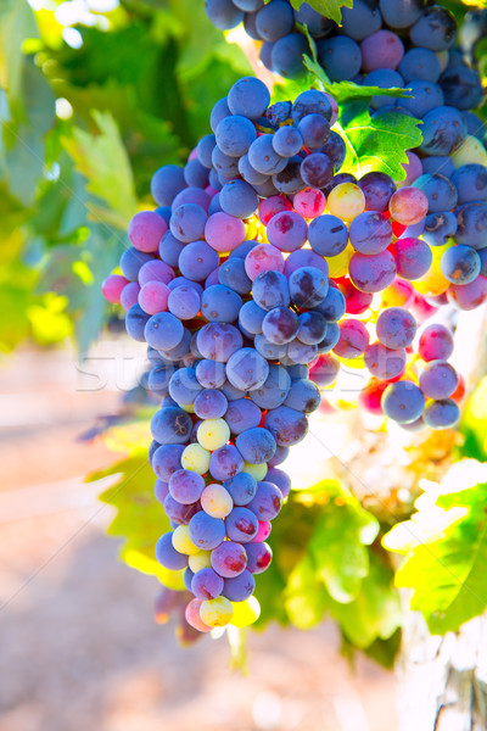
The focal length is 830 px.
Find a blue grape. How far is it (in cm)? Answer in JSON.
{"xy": [442, 130], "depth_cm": 25.9}
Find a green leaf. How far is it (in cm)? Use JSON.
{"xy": [138, 517], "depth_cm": 33.1}
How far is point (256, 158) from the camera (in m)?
0.238
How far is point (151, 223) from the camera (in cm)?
26.8
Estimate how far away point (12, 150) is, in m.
0.384
